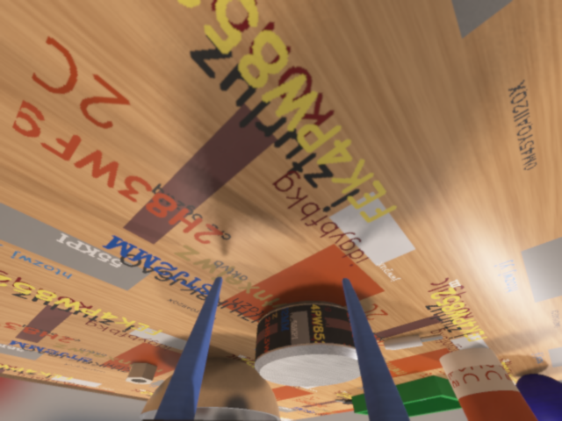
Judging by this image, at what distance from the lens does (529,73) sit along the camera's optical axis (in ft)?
0.241

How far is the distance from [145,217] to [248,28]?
3.68 inches

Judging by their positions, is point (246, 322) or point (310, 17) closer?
point (310, 17)

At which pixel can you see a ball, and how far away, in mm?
[542,396], 261 mm

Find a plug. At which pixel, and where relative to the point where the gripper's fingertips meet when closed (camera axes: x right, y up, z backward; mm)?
(409, 341), offset (115, -80, -77)

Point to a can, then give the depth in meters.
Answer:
(306, 345), 0.141 meters

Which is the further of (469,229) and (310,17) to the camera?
(469,229)

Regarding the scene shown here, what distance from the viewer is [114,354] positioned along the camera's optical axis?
0.236 metres

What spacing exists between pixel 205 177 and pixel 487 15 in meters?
0.106

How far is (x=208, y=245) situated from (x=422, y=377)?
1.151 feet

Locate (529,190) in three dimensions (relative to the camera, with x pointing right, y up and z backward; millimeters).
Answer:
(114, 9, -104)

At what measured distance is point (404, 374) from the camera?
28.9 cm

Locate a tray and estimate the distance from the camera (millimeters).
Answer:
(419, 393), 296 millimeters

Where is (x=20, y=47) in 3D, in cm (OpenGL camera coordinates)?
(-7.8, 4.9, -6.8)

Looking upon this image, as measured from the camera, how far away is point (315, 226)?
118 millimetres

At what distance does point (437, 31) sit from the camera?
0.218 feet

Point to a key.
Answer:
(344, 401)

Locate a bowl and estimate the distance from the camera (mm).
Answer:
(227, 392), 195 mm

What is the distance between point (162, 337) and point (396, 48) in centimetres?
26.0

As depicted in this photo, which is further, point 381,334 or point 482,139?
point 381,334

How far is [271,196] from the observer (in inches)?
4.13

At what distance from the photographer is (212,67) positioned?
0.072m

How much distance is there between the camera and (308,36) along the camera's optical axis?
0.219 ft
